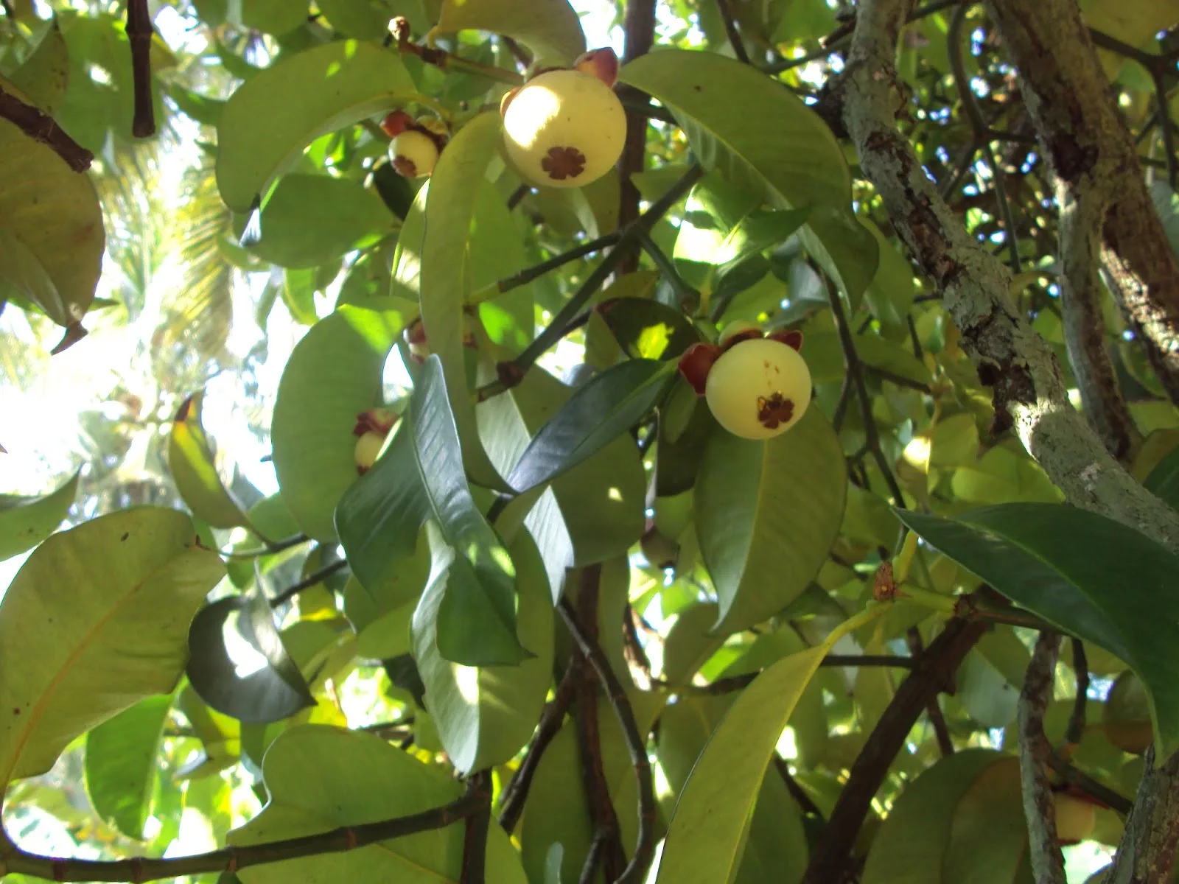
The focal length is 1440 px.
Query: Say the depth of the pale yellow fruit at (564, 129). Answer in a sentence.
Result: The pale yellow fruit at (564, 129) sits 57.6 centimeters from the camera.
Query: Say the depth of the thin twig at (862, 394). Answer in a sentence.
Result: The thin twig at (862, 394) sits 74.9 centimeters from the camera.
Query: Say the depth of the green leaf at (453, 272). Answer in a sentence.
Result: The green leaf at (453, 272) sits 57.1 centimeters from the camera.
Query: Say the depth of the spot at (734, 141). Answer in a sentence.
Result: The spot at (734, 141) sits 61.0 centimeters from the camera.
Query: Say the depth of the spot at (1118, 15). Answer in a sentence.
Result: The spot at (1118, 15) sits 83.1 centimeters from the camera.
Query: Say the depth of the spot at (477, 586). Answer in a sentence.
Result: The spot at (477, 586) sits 50.0 centimeters from the camera.
